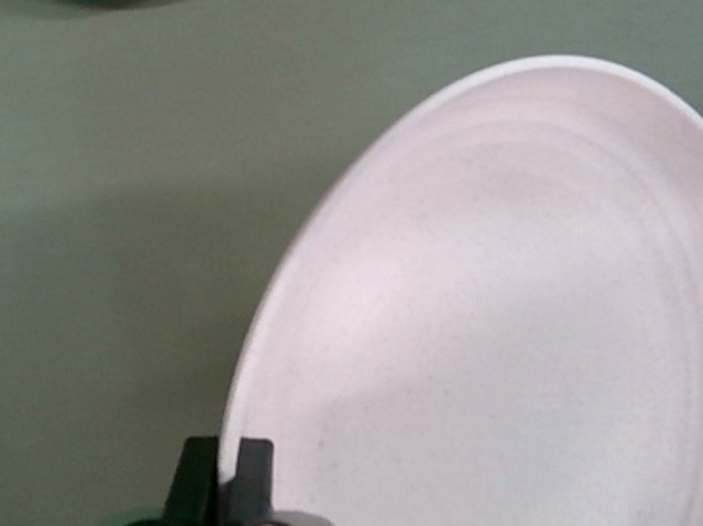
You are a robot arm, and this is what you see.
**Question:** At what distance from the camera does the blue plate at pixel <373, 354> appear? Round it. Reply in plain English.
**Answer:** I can't tell, because I don't see any blue plate.

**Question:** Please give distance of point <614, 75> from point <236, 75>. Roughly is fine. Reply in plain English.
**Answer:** About 211 mm.

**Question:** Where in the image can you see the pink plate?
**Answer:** <531, 357>

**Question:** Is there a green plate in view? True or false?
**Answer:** False.

